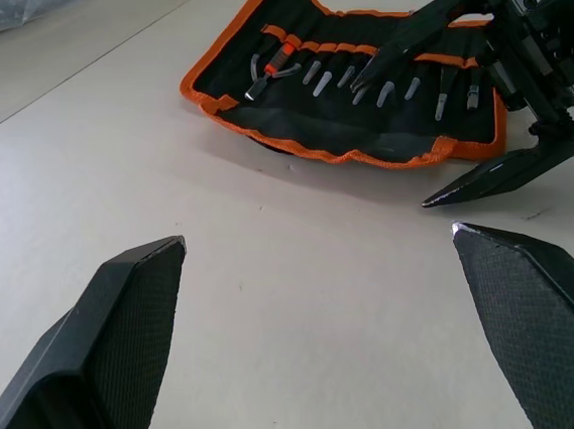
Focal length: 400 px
Between point [325, 102] and point [266, 29], the one that comes first in depth is point [325, 102].
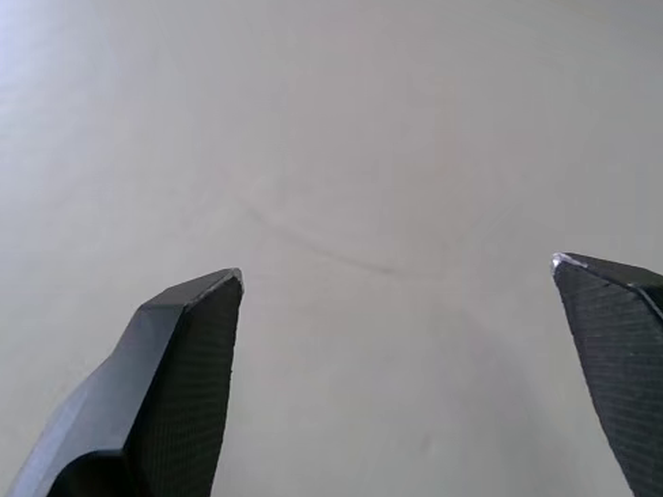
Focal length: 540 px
Between point [121, 76] and point [321, 361], the one that comes first in depth is point [321, 361].
